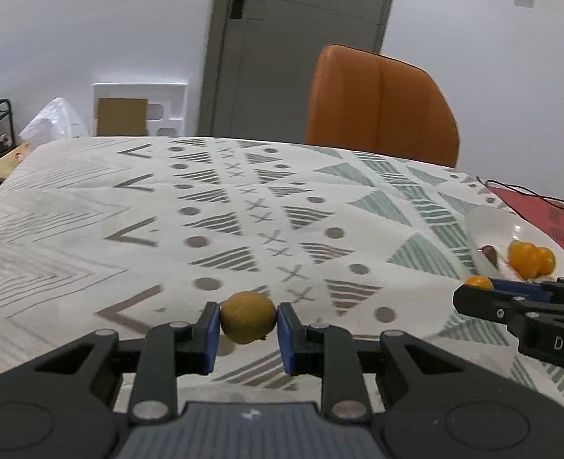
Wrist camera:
The estimated depth of the spot at (347, 121) from the camera is 28.7 inches.
The z-distance from the camera to the spot at (223, 189) is 13.4 inches.
Of the spot at (143, 250) and the spot at (290, 111), the more remote from the camera is the spot at (290, 111).
The spot at (173, 29) appears at a camera distance of 51.5 inches.
